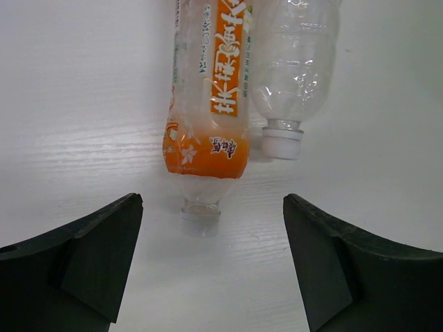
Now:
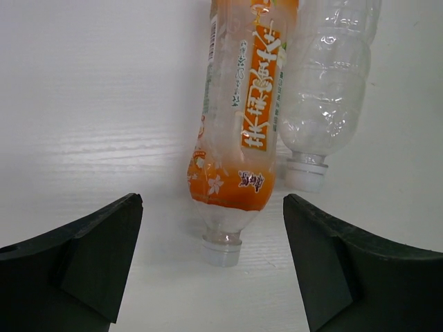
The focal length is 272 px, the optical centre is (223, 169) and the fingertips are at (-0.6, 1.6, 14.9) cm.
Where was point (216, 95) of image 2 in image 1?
[183, 64]
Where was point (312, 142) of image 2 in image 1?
[286, 108]
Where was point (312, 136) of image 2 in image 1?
[285, 102]
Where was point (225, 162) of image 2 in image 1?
[197, 130]
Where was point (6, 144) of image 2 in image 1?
out of view
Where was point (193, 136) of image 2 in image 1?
[165, 112]
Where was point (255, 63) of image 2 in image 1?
[220, 28]
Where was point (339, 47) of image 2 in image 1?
[306, 7]
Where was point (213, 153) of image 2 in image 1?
[185, 123]
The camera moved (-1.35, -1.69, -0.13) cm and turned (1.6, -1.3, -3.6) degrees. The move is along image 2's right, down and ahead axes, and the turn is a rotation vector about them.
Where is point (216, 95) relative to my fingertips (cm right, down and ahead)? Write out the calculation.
In image 1: (183, 64)
Lens distortion: small
Corrected for the turn = (183, 64) rotated by (-1.6, 1.3, 3.6) degrees = (196, 71)
Shift in y = 71 − 95 = -24 px
Pixels from centre = 71 − 169 = -98 px
Depth = (focal length × move down − pixels from centre × move ahead) ÷ shift = (272 × (-1.69) − (-98) × (-0.13)) ÷ (-24) = (-459.68 − 12.74) ÷ (-24) = -472.42 ÷ (-24) = 19.7 cm
Right of the camera = (x − centre x) × depth ÷ focal length = (216 − 223) × 19.7 ÷ 272 = -0.5 cm
Down from the camera = (y − centre y) × depth ÷ focal length = (95 − 169) × 19.7 ÷ 272 = -5.4 cm
Offset = (right, down, depth) − fingertips = (-0.5, -5.4, 19.7) − (-0.6, 1.6, 14.9) = (0.1, -7.0, 4.8) cm
Is that point where the fingertips would close? no
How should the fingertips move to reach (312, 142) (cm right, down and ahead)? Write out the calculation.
In image 1: (286, 108)
Lens distortion: small
Corrected for the turn = (286, 108) rotated by (-1.6, 1.3, 3.6) degrees = (296, 120)
Shift in y = 120 − 142 = -22 px
Pixels from centre = 120 − 169 = -49 px
Depth = (focal length × move down − pixels from centre × move ahead) ÷ shift = (272 × (-1.69) − (-49) × (-0.13)) ÷ (-22) = (-459.68 − 6.37) ÷ (-22) = -466.05 ÷ (-22) = 21.2 cm
Right of the camera = (x − centre x) × depth ÷ focal length = (312 − 223) × 21.2 ÷ 272 = 6.9 cm
Down from the camera = (y − centre y) × depth ÷ focal length = (142 − 169) × 21.2 ÷ 272 = -2.1 cm
Offset = (right, down, depth) − fingertips = (6.9, -2.1, 21.2) − (-0.6, 1.6, 14.9) = (7.5, -3.7, 6.3) cm
Is that point where the fingertips would close? no
